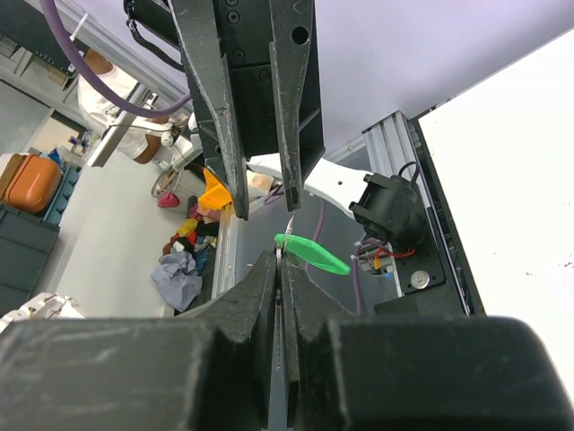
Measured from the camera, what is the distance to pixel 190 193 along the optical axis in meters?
2.822

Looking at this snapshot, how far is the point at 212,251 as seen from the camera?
2.484 metres

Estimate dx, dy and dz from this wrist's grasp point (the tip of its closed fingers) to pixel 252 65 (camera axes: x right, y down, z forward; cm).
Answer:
(-1.4, -9.8, 3.7)

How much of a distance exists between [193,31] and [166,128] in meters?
1.300

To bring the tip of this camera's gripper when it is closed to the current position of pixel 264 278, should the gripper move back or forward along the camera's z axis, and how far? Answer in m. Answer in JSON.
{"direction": "back", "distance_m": 0.040}

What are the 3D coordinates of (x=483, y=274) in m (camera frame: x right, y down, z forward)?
(0.279, 0.084, 0.492)

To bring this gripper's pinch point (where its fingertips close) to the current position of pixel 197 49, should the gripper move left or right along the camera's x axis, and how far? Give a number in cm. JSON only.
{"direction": "left", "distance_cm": 3.7}

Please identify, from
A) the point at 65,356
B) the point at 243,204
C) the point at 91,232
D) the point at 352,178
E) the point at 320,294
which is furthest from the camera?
the point at 91,232

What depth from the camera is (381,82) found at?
69.2 cm

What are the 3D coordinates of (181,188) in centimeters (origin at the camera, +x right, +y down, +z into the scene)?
(-80.9, -20.5, 275.9)

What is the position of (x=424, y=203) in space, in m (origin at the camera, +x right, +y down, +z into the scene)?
(0.242, -0.019, 0.610)

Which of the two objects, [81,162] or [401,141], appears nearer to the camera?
[401,141]

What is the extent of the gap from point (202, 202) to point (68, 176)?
1.843 m

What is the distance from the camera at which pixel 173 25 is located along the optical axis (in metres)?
0.249

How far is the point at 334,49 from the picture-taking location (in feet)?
2.094

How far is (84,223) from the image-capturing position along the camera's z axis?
2.318 metres

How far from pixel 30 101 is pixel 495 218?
3.328 meters

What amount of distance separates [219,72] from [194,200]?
2760 millimetres

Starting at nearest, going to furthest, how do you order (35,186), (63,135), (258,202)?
1. (258,202)
2. (35,186)
3. (63,135)

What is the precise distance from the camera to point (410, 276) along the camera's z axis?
22.07 inches

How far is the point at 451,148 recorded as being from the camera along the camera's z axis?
2.039ft

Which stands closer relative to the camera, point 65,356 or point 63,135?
point 65,356

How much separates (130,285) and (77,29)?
2059mm

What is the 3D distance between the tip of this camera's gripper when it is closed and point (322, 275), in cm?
56.4

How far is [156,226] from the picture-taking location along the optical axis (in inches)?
107.30

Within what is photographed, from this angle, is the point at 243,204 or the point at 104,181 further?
the point at 104,181

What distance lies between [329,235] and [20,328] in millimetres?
709
